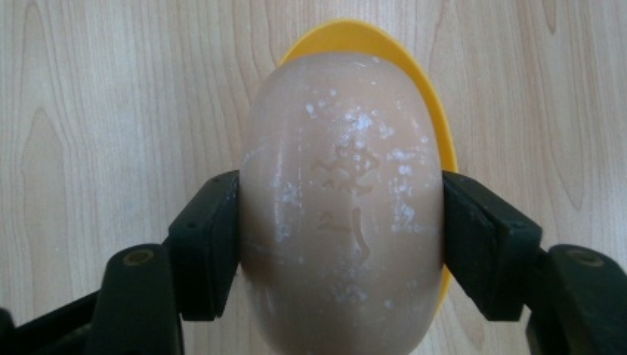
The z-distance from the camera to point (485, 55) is 17.8cm.
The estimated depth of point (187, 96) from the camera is 17.4cm.
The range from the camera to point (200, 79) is 17.5cm.
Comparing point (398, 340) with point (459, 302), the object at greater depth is point (459, 302).
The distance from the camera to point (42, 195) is 17.1cm.
